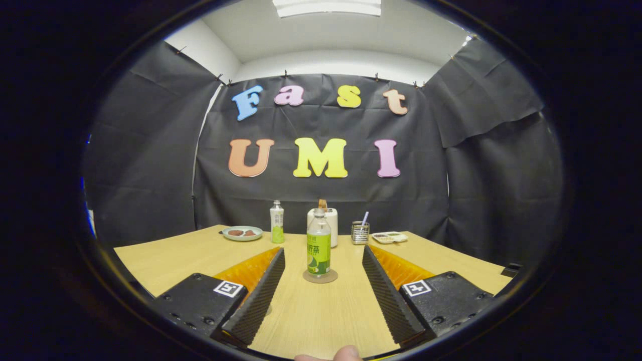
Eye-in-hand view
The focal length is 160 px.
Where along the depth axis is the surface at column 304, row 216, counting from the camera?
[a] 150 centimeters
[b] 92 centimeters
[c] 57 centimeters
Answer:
[b]
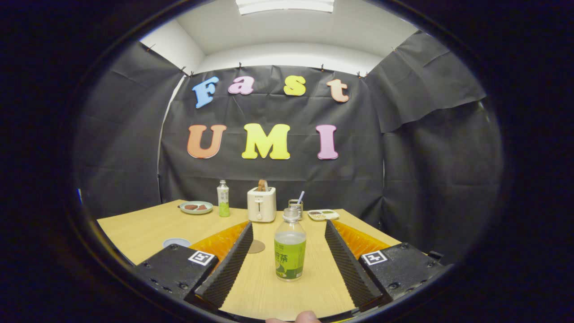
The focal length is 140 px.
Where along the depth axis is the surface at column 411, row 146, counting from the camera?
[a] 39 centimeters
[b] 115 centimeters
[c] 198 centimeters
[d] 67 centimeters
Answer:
[d]
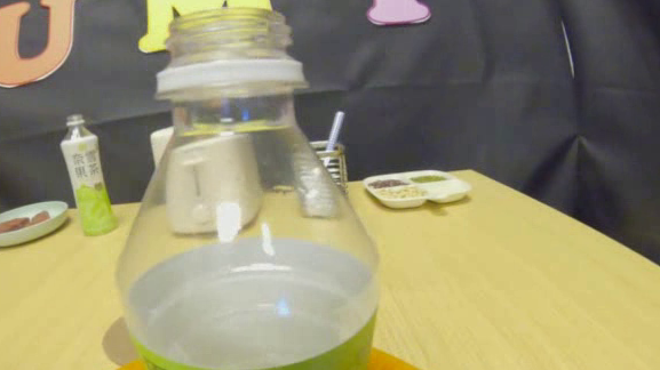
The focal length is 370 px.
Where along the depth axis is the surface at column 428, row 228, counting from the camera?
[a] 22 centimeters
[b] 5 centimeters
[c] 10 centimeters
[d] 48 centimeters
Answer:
[d]
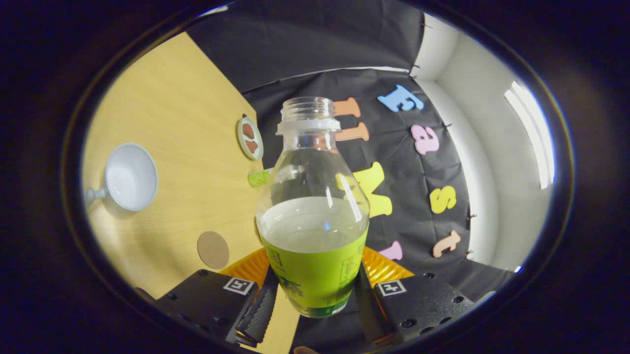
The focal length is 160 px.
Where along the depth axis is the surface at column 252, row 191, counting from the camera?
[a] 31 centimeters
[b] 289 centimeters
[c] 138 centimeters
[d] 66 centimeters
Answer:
[d]
